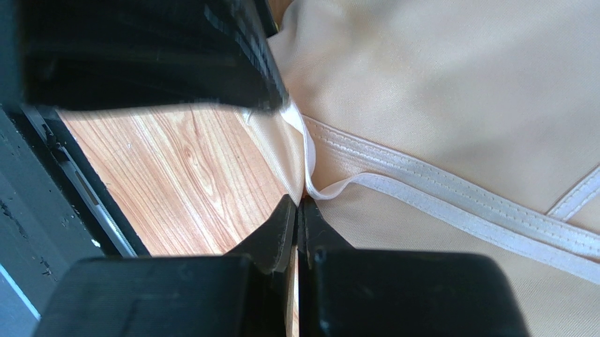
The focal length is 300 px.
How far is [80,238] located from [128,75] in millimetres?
198

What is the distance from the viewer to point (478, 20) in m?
0.11

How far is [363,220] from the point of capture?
15.0cm

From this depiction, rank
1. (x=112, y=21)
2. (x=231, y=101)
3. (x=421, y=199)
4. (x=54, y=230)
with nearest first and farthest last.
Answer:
(x=112, y=21)
(x=231, y=101)
(x=421, y=199)
(x=54, y=230)

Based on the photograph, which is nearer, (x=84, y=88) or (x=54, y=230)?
(x=84, y=88)

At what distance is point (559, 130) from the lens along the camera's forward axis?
0.376ft

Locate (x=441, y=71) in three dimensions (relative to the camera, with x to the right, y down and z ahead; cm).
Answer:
(5.8, -3.9, 12.0)

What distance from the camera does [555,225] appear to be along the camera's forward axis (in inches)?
4.93

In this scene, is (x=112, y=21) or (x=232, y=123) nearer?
(x=112, y=21)

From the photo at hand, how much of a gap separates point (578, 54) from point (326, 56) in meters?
0.09

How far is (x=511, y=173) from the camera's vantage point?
12.4cm

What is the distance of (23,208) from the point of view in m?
0.23

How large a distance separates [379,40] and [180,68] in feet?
0.27

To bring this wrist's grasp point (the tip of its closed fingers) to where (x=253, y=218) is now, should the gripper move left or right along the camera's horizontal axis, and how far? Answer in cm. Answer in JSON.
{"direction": "left", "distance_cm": 2.4}

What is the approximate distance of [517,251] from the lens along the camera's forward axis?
133 millimetres

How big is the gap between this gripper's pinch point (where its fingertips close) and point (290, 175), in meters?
0.01

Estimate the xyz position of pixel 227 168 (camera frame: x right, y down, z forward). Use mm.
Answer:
(-38, 0, 166)

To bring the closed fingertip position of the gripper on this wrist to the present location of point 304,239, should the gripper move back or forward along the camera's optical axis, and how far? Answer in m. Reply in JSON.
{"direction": "back", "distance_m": 0.060}

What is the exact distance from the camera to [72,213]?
216 mm

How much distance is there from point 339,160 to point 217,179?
2.77 inches

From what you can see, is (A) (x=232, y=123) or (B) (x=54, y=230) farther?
(B) (x=54, y=230)

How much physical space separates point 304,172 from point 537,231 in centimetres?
10.5

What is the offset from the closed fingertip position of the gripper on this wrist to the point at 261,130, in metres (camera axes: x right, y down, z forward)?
(-0.017, -0.036, 0.001)

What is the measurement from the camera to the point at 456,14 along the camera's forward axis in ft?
0.37

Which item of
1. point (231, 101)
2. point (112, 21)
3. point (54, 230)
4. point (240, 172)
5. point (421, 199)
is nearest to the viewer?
point (112, 21)

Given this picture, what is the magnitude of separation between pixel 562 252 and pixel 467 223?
3.9 cm

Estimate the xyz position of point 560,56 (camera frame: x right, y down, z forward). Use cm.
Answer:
(9.5, -4.0, 10.8)
